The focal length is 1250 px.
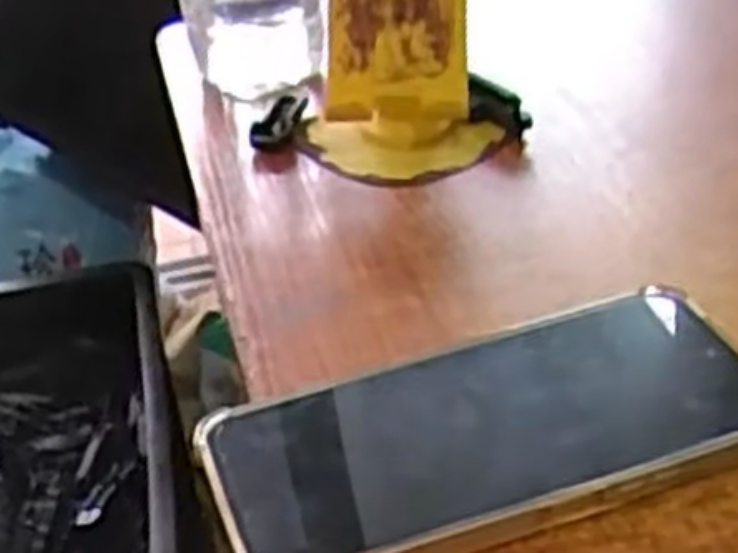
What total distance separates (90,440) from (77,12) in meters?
0.34

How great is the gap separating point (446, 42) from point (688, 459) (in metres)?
0.23

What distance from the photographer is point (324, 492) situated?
35.7 cm

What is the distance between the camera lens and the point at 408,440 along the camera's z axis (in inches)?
14.74

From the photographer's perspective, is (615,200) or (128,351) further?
(128,351)

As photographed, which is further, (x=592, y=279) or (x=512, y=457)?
(x=592, y=279)

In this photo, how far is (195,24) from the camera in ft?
2.04

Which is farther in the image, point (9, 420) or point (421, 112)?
point (9, 420)

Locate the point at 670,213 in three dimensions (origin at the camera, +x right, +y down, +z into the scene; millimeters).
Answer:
(118, -25, 496)

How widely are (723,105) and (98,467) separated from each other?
536mm

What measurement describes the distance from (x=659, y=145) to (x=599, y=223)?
7.2 centimetres

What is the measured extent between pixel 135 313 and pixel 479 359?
0.67m

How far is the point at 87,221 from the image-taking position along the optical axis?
116.7 centimetres

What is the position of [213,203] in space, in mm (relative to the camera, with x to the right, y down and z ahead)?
(-66, -31, 535)

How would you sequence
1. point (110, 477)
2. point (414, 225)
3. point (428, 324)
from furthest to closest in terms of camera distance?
1. point (110, 477)
2. point (414, 225)
3. point (428, 324)

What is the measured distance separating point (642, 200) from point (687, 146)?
4.5 centimetres

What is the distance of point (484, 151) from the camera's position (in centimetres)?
55.7

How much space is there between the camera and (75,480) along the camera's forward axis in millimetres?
900

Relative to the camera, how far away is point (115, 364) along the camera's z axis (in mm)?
1024

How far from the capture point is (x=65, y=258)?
3.750ft

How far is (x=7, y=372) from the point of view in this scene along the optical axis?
1.04 metres

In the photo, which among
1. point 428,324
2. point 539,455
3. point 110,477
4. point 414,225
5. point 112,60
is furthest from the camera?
point 110,477

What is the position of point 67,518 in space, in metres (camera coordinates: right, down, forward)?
(-0.211, 0.170, 0.865)
